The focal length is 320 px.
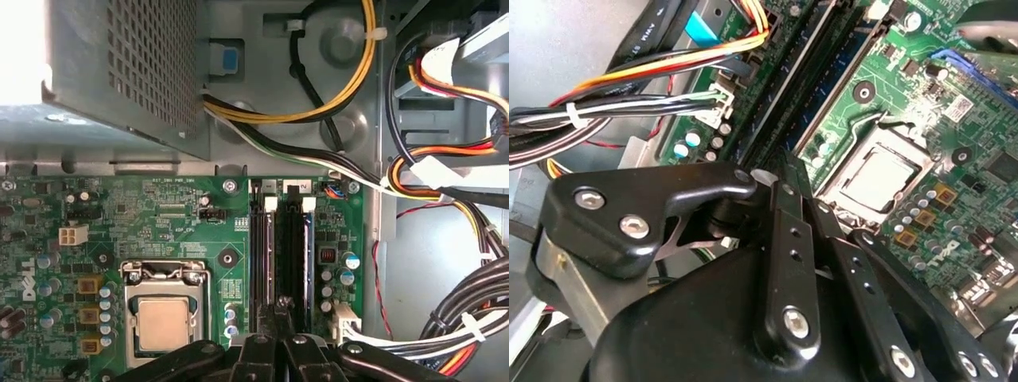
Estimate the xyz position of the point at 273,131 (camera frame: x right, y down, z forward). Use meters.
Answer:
(0.012, -0.038, 0.188)

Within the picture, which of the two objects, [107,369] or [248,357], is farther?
[107,369]

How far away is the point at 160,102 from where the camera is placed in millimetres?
97

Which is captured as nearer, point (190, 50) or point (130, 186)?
point (190, 50)

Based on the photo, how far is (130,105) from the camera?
0.239 feet

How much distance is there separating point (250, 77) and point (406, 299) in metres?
0.17

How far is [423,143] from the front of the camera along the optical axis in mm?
187

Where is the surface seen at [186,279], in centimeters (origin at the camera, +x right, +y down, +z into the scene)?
(-3.9, 4.9, 18.5)

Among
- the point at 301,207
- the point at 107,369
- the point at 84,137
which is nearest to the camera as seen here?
the point at 84,137

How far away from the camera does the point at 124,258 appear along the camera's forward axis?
0.616 ft

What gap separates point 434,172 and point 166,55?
0.336ft

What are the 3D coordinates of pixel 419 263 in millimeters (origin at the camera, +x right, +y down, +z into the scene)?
(107, 44, 202)

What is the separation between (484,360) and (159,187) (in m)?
0.24

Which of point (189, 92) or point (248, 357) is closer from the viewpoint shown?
point (248, 357)

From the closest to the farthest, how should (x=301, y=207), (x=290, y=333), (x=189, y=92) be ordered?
(x=290, y=333) < (x=189, y=92) < (x=301, y=207)

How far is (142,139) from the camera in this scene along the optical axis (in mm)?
87

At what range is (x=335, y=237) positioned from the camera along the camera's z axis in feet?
0.61

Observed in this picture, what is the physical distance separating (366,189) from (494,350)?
0.14 meters

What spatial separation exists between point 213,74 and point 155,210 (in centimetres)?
9.0

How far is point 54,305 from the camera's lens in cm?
19.0

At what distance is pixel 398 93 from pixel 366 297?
123mm

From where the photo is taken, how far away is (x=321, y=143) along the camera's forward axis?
0.632 ft

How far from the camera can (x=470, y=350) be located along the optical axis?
135 millimetres
